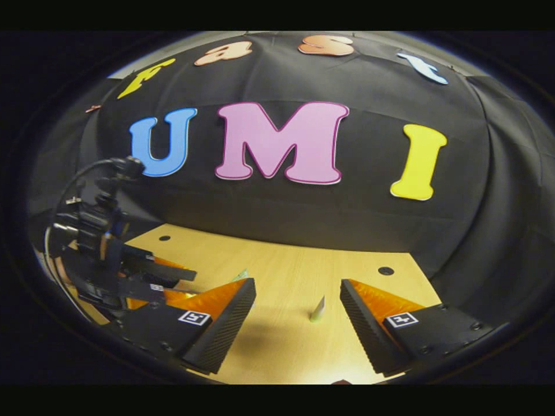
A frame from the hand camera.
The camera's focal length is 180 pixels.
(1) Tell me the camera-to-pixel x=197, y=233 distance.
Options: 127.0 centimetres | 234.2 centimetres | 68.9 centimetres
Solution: 68.9 centimetres
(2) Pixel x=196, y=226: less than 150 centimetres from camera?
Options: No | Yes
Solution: Yes
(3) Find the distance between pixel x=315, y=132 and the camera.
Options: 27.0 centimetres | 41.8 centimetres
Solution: 41.8 centimetres
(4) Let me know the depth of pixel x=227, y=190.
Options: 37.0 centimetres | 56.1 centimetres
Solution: 56.1 centimetres
